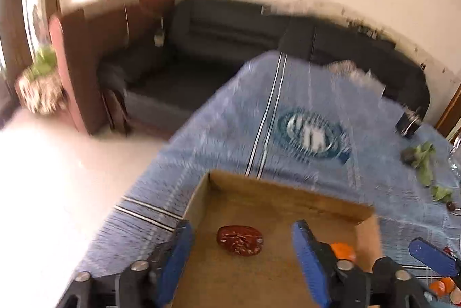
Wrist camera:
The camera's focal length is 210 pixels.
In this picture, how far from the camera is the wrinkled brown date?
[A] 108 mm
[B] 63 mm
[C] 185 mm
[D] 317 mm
[C]
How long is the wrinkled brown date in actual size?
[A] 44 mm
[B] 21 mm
[A]
